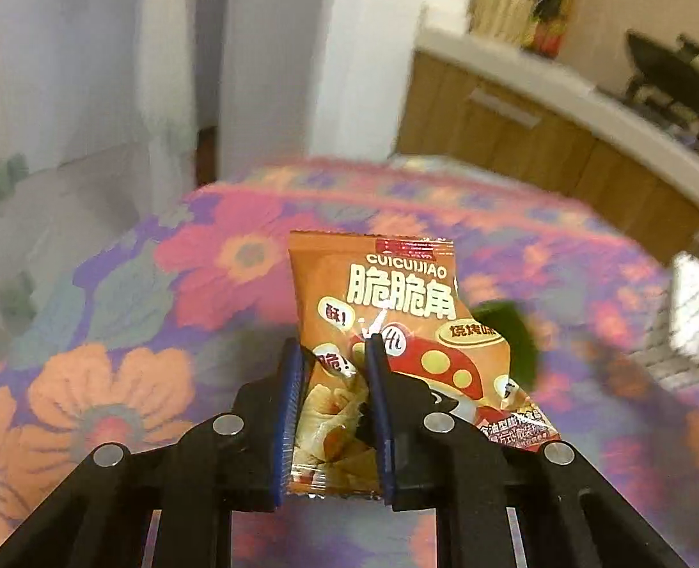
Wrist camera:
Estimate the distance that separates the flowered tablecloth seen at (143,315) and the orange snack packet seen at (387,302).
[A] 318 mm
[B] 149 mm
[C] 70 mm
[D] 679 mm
B
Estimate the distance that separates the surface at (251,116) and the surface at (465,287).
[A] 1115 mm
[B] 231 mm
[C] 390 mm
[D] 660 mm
D
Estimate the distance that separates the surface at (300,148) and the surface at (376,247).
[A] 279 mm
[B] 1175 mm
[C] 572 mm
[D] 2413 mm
C
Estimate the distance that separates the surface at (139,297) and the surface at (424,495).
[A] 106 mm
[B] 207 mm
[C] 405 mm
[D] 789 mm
B
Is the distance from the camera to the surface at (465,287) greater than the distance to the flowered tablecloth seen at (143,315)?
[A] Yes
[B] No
A
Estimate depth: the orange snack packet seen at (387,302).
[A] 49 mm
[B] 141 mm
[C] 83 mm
B
